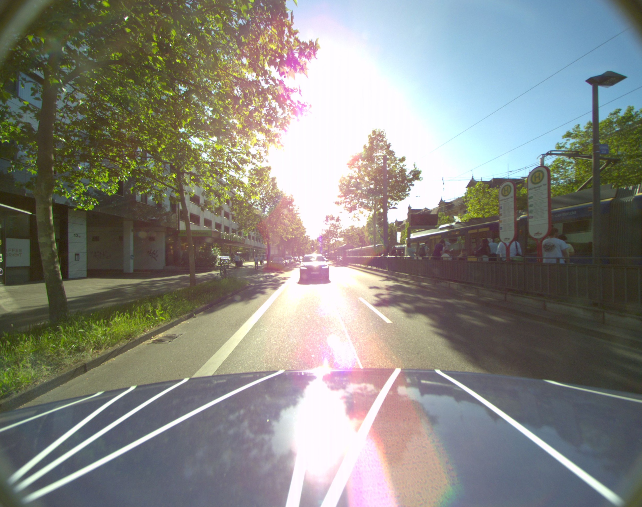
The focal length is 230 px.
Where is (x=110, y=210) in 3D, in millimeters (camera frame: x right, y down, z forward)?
(-13957, -3018, 14856)

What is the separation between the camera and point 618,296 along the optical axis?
12.9 feet

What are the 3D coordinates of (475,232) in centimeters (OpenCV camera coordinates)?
(846, -132, 1245)

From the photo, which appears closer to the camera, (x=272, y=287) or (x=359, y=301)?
(x=359, y=301)

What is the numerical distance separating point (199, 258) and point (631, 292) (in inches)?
998

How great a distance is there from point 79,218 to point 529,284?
21935 mm

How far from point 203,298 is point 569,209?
1326 centimetres

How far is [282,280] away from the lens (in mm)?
15710

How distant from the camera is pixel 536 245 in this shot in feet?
18.1

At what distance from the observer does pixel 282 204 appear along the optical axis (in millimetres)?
24040

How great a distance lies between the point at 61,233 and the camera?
519 inches

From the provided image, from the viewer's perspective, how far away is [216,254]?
22883mm

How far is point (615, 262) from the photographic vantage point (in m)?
6.71

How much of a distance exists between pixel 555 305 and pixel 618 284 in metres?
1.38

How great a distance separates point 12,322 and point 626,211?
1676 centimetres

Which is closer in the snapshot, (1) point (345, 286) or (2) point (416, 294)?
(2) point (416, 294)

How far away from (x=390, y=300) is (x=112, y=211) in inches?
725

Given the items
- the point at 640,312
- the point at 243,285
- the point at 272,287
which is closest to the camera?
the point at 640,312

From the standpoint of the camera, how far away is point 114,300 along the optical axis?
27.3 feet

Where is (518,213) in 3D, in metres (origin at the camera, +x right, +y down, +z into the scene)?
(5.26, -1.14, 6.05)

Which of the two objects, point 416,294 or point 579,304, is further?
point 416,294

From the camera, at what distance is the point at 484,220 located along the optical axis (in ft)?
39.8

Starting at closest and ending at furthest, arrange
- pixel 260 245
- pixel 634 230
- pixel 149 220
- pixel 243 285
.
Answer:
pixel 634 230 → pixel 243 285 → pixel 149 220 → pixel 260 245
